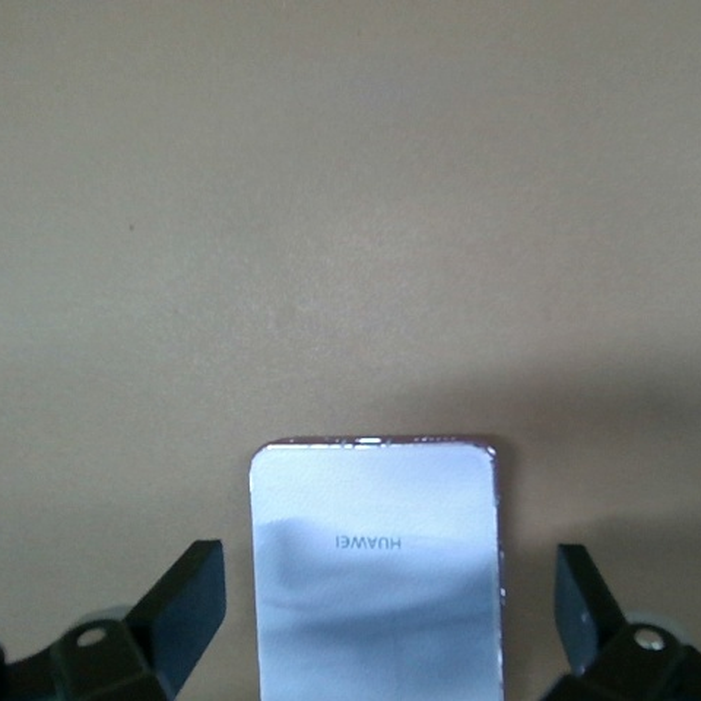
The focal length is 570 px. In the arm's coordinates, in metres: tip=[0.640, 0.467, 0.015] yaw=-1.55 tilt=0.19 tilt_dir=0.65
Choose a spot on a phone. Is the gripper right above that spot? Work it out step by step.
Phone: at (377, 564)
Where the gripper would land: (397, 555)
Gap right in the image ≈ -0.006 m
Gap up in the image ≈ -0.003 m
Image right, in the arm's axes = (cos(yaw), sin(yaw)) = (cos(-1.55), sin(-1.55)) = (0.021, -1.000)
Image up, in the arm's axes = (-sin(yaw), cos(yaw)) = (1.000, 0.021)
Move = gap right · image right + gap up · image up = -0.006 · (0.021, -1.000) + (-0.003) · (1.000, 0.021) = (-0.003, 0.006) m
New position = tip + move = (0.640, 0.467) + (-0.003, 0.006) = (0.637, 0.473) m
Distance to move = √((-0.003)² + 0.006²) = 0.007 m
Lined up (within 0.02 m)? 0.007 < 0.02, so yes
